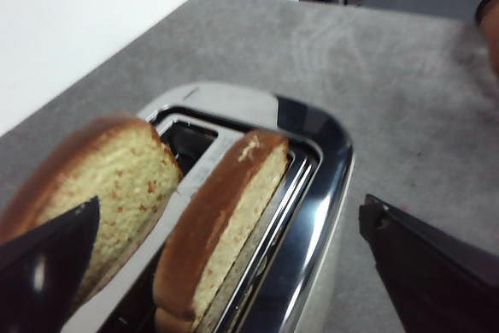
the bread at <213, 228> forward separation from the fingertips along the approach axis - 1.5 cm
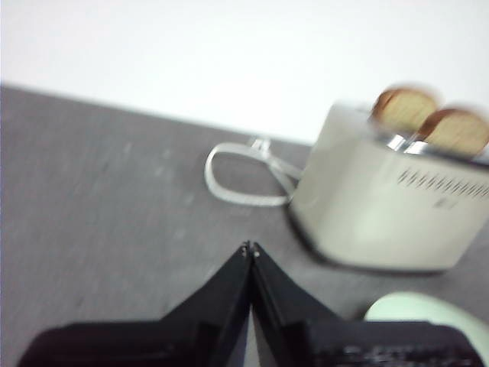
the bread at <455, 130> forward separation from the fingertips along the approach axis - 28.9 cm
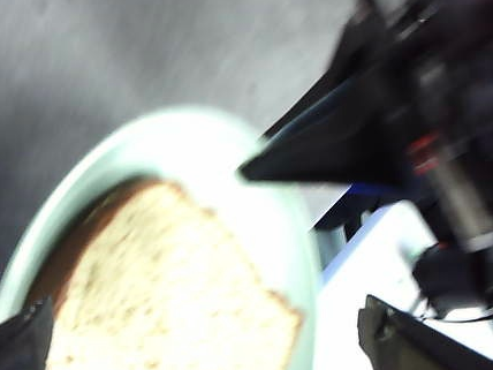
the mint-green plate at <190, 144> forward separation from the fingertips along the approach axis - 9.8 cm
